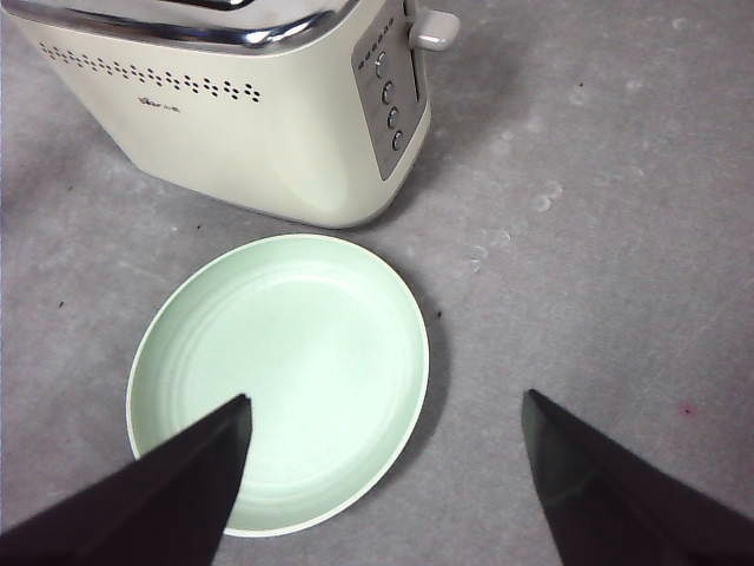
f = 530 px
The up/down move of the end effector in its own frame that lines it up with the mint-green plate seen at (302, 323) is 94 millimeters down.
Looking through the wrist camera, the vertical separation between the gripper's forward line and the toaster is 56 millimeters up.
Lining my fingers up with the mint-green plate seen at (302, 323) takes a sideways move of 61 millimeters left.
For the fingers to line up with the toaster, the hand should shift 62 millimeters left.
